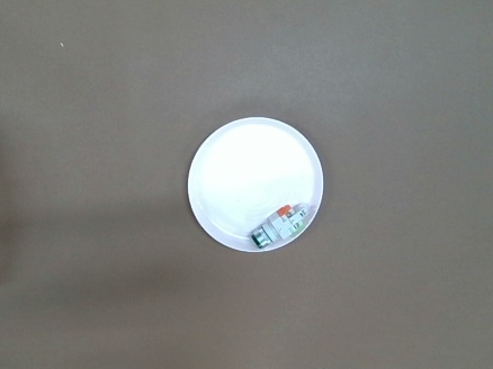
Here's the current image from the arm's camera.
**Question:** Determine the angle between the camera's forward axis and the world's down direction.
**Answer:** 7 degrees.

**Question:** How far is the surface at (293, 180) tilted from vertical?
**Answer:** 89 degrees.

